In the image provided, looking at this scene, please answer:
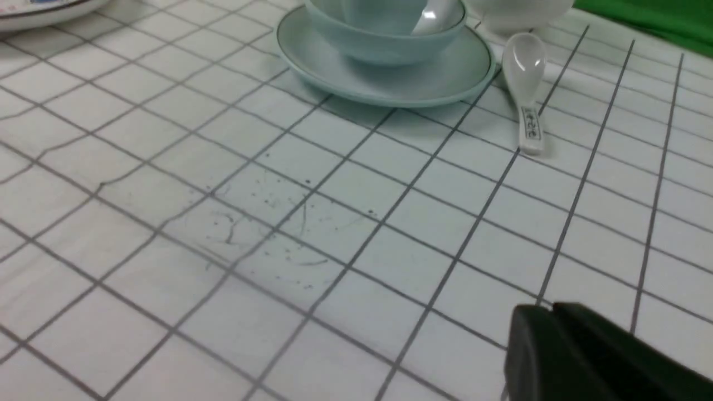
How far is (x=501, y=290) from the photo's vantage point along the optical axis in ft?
0.89

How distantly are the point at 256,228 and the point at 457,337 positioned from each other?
124 millimetres

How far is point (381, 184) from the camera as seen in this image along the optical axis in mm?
322

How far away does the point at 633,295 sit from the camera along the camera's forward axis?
0.920ft

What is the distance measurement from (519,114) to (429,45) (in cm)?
8.6

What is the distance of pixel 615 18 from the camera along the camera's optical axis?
0.56m

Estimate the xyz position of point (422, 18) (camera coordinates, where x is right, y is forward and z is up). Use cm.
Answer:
(4.6, 42.2, 16.0)

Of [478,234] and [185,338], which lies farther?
[478,234]

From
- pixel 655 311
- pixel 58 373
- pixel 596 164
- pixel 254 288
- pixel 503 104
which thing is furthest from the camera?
pixel 503 104

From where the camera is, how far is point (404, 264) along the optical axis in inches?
10.91

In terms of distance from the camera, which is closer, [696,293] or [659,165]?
[696,293]

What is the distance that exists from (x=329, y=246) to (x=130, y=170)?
0.13 m

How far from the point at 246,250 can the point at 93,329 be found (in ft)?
0.26

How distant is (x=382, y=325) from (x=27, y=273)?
17.4 cm

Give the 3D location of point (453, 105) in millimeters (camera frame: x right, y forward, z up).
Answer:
(68, 399, 82)

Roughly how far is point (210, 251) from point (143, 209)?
0.05m

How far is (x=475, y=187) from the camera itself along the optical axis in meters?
0.33

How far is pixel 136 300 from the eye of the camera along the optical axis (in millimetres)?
241

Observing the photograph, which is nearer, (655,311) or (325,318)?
(325,318)

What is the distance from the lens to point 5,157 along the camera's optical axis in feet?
0.98

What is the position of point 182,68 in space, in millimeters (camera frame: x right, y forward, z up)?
(-141, 390, 109)

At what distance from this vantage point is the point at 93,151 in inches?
12.26

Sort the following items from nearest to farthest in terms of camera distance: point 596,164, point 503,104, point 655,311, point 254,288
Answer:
point 254,288, point 655,311, point 596,164, point 503,104
